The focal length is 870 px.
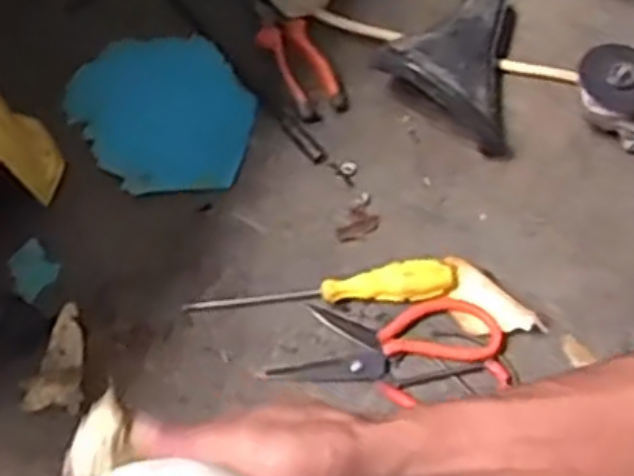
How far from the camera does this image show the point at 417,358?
2.316ft

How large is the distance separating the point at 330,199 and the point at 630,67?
287mm

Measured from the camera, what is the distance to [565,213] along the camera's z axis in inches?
31.17

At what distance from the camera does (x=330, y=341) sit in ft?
2.341

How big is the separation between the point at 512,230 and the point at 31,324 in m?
0.414

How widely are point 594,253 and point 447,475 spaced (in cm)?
41.4

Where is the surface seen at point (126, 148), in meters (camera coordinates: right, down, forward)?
(-0.170, -0.080, 0.767)

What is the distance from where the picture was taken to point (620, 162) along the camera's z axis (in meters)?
0.819

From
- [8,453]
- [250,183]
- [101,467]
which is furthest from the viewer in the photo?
[250,183]

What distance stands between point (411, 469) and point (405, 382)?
0.928ft

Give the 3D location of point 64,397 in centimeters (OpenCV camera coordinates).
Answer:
(-19.6, 12.4, 67.3)

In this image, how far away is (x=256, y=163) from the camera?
2.561ft

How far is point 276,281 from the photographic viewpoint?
733mm

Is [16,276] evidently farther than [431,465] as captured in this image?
Yes

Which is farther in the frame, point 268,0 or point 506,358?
point 268,0

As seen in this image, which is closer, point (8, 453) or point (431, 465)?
point (431, 465)

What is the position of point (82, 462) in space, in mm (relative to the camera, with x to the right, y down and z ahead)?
(-113, 109, 420)

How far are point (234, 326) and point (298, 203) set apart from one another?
126mm

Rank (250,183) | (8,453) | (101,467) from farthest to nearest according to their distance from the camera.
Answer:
1. (250,183)
2. (8,453)
3. (101,467)

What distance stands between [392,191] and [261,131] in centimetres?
13.3

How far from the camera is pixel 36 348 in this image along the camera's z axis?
2.232ft

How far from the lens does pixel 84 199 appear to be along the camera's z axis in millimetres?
743

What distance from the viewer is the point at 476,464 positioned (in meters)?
0.418
